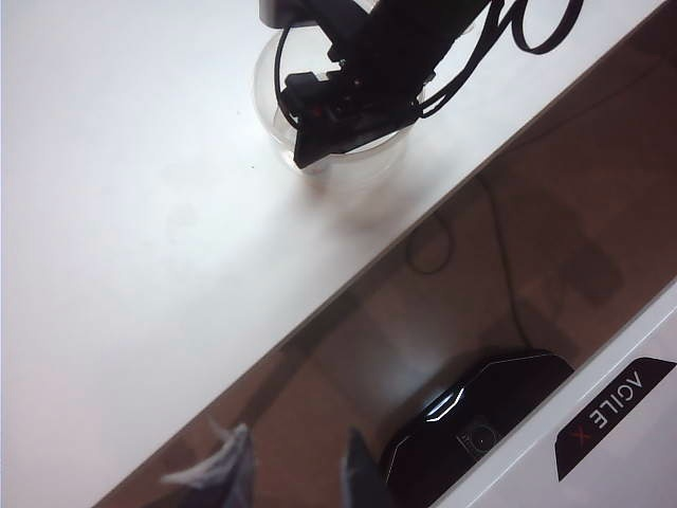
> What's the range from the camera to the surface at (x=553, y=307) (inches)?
Looks like 46.6in.
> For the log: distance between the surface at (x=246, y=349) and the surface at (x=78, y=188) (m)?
roughly 0.233m
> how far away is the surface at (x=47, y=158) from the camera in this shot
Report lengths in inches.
I'd estimate 19.0in.
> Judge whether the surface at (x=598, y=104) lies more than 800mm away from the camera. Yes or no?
yes
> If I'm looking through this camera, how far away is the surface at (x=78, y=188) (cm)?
47.2cm from the camera.
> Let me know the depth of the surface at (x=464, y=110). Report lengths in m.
It's roughly 0.507m from the lens.
